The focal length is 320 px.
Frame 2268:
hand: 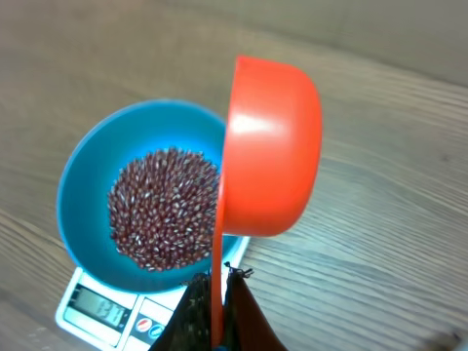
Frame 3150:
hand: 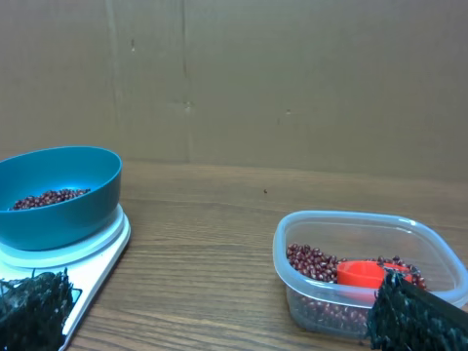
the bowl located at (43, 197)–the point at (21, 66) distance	372 millimetres
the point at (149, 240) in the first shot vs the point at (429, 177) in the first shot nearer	The point at (149, 240) in the first shot
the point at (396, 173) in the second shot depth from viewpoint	603 millimetres
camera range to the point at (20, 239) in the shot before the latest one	359 millimetres
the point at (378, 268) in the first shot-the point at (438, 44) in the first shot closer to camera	The point at (378, 268) in the first shot
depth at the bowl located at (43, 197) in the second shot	397 millimetres
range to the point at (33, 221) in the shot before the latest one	365 millimetres
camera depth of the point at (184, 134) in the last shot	626 millimetres
